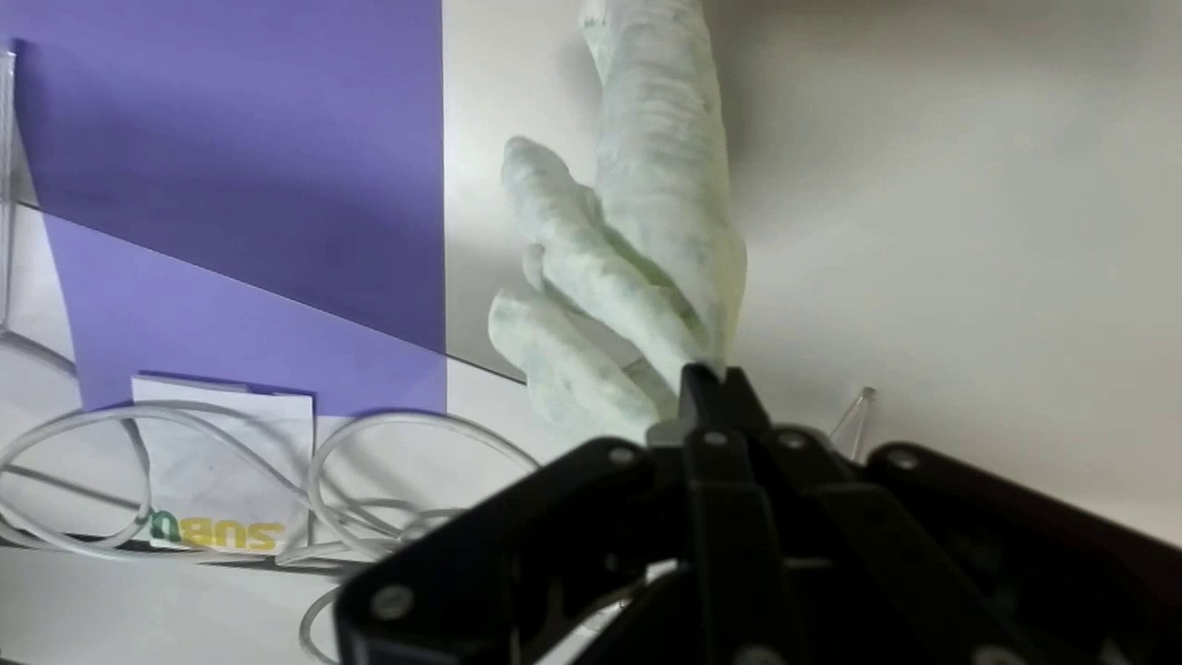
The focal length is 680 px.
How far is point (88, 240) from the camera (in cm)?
44.9
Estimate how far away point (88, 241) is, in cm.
44.9
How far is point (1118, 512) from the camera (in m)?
0.60
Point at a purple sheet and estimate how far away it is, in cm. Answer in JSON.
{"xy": [232, 118], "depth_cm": 42.4}
